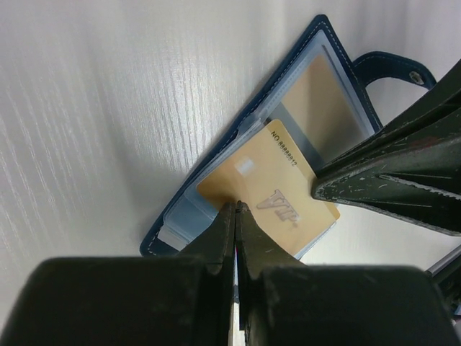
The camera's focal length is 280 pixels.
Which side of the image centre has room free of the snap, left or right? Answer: Left
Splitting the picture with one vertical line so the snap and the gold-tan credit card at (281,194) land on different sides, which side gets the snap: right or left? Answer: Right
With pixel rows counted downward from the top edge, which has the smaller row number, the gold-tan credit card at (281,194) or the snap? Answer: The snap
